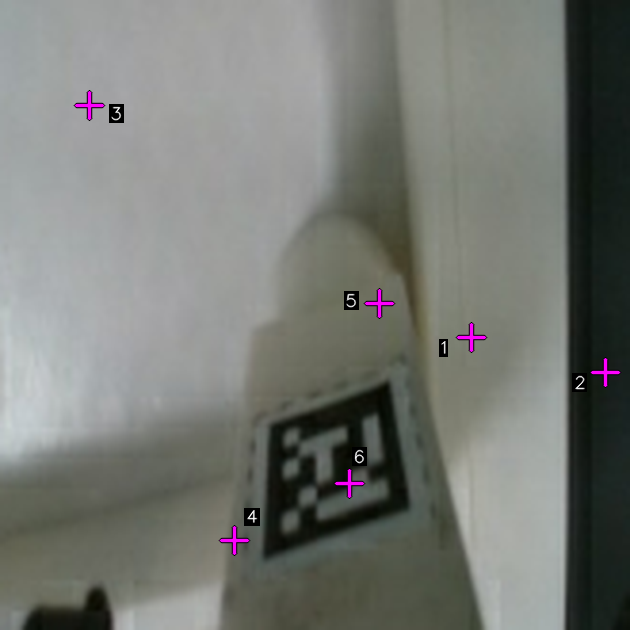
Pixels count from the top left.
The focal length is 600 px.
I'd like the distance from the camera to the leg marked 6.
From the viewpoint of this photo, the leg marked 6 is 3.3 in away.
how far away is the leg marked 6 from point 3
The direct distance between point 3 and the leg marked 6 works out to 3.2 in.
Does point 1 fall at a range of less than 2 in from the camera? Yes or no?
no
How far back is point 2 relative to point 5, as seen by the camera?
The front-to-back separation from point 5 back to point 2 is 1.6 in.
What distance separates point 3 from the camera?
The distance between the lens and point 3 is 5.1 in.
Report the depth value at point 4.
The z-distance from the camera to point 4 is 3.3 in.
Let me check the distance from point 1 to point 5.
A string stretched from point 1 to point 5 would measure 0.8 in.
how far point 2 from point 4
In the real scene, point 2 and point 4 are separated by 4.3 in, point to point.
